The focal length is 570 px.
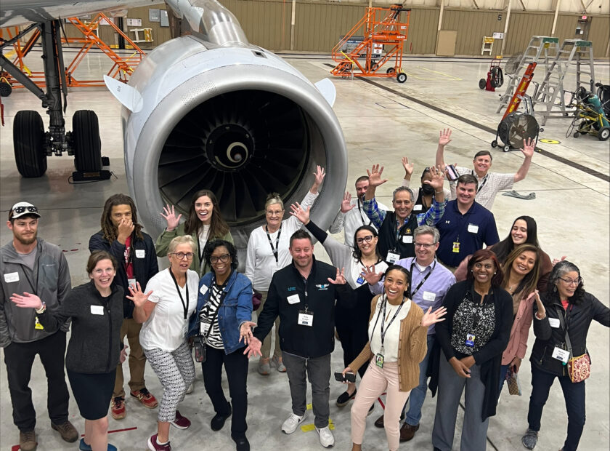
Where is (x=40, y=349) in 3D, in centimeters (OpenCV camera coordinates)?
(-181, 84, 387)

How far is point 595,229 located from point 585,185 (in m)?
2.52

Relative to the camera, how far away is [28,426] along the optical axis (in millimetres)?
3971

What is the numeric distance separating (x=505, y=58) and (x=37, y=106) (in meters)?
30.2

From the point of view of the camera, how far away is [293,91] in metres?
4.27

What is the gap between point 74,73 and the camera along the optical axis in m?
20.9

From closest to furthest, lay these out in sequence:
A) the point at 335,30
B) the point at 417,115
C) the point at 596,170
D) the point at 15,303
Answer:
the point at 15,303
the point at 596,170
the point at 417,115
the point at 335,30

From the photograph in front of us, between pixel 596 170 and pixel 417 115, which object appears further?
pixel 417 115

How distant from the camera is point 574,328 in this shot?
3.93 meters

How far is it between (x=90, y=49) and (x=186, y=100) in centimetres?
2771

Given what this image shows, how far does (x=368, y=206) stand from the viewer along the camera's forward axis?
491 cm

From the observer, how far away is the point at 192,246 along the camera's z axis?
12.6 feet

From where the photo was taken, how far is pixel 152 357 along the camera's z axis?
3.89 meters

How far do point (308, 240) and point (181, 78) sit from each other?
1600 mm

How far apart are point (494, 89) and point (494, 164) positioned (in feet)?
36.9

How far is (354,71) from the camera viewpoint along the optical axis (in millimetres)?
24609

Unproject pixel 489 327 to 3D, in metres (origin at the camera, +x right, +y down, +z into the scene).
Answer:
(1.20, 0.66, 3.69)

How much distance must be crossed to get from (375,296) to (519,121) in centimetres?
958

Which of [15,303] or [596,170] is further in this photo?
[596,170]

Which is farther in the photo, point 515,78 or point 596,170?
point 515,78

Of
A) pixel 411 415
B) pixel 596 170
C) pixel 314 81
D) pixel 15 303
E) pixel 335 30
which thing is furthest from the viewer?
pixel 335 30

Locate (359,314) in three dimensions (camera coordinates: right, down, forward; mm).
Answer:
(408, 663, 4223)

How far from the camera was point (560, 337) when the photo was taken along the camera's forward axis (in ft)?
12.9
